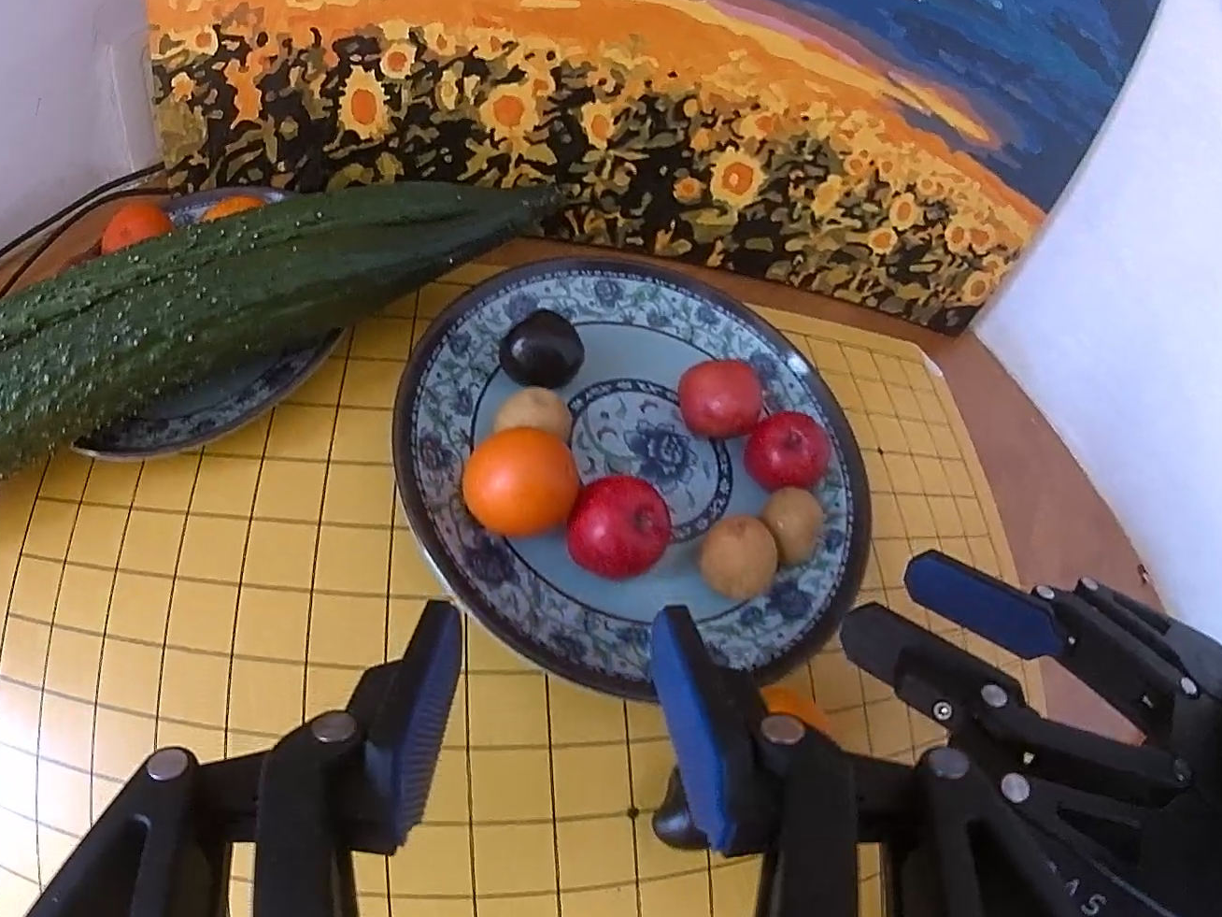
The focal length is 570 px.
**Question:** Toward the blue-and-white plate at (x=646, y=323), does the sunflower painting need to move up or down in the image?
**Answer:** down

**Question:** Give the horizontal direction the sunflower painting has to move in to be centred in the image.
**Answer:** left

**Question:** In the wrist camera's frame, what's the left/right, up/down and forward/back translation from the sunflower painting at (x=817, y=63) to the orange at (x=521, y=484)? I need it in centimeters.
**Answer:** left 12.4 / down 18.1 / back 3.1

**Question:** I'm trying to figure out the layout here. Is the small dark fruit at (x=542, y=349) on the left or the right of the sunflower painting in the photo?
**Answer:** left

**Question:** Is the small dark fruit at (x=542, y=349) down or up from the sunflower painting as it appears in the image?
**Answer:** down

**Question:** Do you think the orange at (x=521, y=484) is too wide for the gripper fingers if they open to 1cm? Reply YES or NO.
**Answer:** YES

**Question:** From the camera's point of view, does the orange at (x=521, y=484) need to move closer or farther to get to the blue-and-white plate at (x=646, y=323)?
**Answer:** farther

**Question:** Does the small dark fruit at (x=542, y=349) measure under 6cm across? Reply YES or NO.
**Answer:** YES

